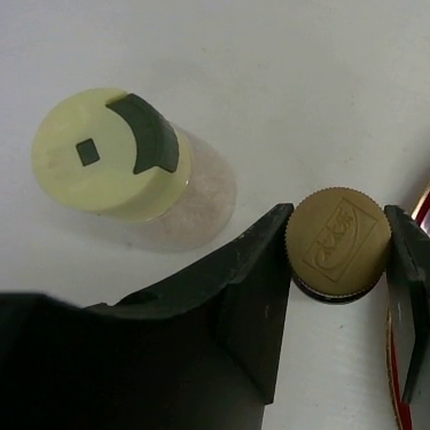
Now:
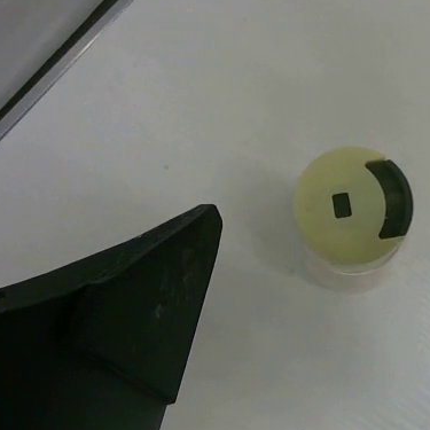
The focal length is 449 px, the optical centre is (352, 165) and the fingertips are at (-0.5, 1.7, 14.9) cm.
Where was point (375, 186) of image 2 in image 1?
[122, 125]
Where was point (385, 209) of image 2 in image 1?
[136, 146]
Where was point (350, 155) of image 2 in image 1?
[87, 99]
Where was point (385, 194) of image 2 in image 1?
[134, 131]
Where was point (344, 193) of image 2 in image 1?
[89, 139]
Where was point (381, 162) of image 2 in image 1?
[123, 98]
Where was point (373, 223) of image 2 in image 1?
[125, 161]
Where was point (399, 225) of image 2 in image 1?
[154, 157]
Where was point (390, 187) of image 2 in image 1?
[140, 124]
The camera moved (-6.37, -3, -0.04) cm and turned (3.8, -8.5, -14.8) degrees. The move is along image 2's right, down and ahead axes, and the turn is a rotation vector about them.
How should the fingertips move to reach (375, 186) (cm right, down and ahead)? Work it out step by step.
Same point in image 1: (122, 125)
Lens distortion: small
Without the rotation = (122, 125) rotated by (-3.8, 8.5, 14.8) degrees = (214, 111)
Shift in x = 214 - 375 = -161 px
Pixels from centre = 214 - 352 = -138 px
Depth = (focal length * move right - pixels from centre * move ahead) / shift = (449 * (-6.37) - (-138) * (-0.04)) / (-161) = (-2860.13 - 5.52) / (-161) = -2865.65 / (-161) = 17.8 cm
Right of the camera = (x - centre x) * depth / focal length = (375 - 352) * 17.8 / 449 = 0.9 cm
Down from the camera = (y - centre y) * depth / focal length = (186 - 165) * 17.8 / 449 = 0.8 cm
Offset = (right, down, depth) - fingertips = (0.9, 0.8, 17.8) - (-0.5, 1.7, 14.9) = (1.4, -0.9, 2.9) cm
If I closed now, would that point be between the fingertips? no
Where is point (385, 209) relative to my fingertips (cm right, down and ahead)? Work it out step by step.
Same point in image 1: (136, 146)
Lens distortion: small
Without the rotation = (136, 146) rotated by (-3.8, 8.5, 14.8) degrees = (221, 133)
Shift in x = 221 - 385 = -164 px
Pixels from centre = 221 - 352 = -131 px
Depth = (focal length * move right - pixels from centre * move ahead) / shift = (449 * (-6.37) - (-131) * (-0.04)) / (-164) = (-2860.13 - 5.24) / (-164) = -2865.37 / (-164) = 17.5 cm
Right of the camera = (x - centre x) * depth / focal length = (385 - 352) * 17.5 / 449 = 1.3 cm
Down from the camera = (y - centre y) * depth / focal length = (209 - 165) * 17.5 / 449 = 1.7 cm
Offset = (right, down, depth) - fingertips = (1.3, 1.7, 17.5) - (-0.5, 1.7, 14.9) = (1.8, 0.0, 2.6) cm
If I closed now, would that point be between the fingertips? no
